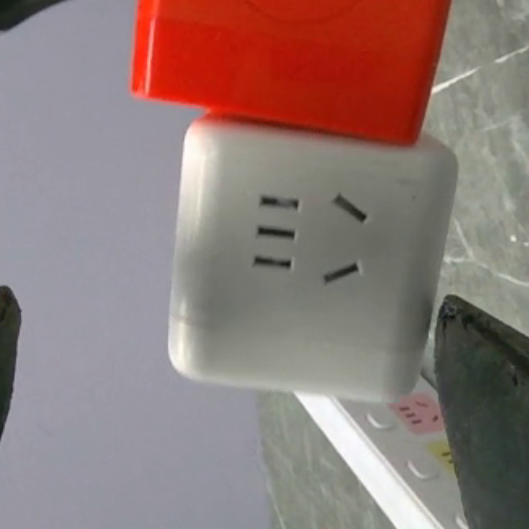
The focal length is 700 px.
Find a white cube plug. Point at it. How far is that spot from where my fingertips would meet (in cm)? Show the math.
Where the fingertips would meet: pixel (226, 308), depth ≈ 14.9 cm
White cube plug: pixel (308, 254), depth ≈ 14.2 cm
Ahead = object depth − fingertip depth = 14.2 − 14.9 = -0.7 cm
Right of the fingertips ≈ 1.7 cm
Down from the fingertips ≈ -1.2 cm
Distance = √(ahead² + right² + down²) = √((-0.7)² + 1.7² + (-1.2)²) = 2.2 cm
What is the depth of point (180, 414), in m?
0.70
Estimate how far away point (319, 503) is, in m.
0.63
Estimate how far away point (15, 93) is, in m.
0.67
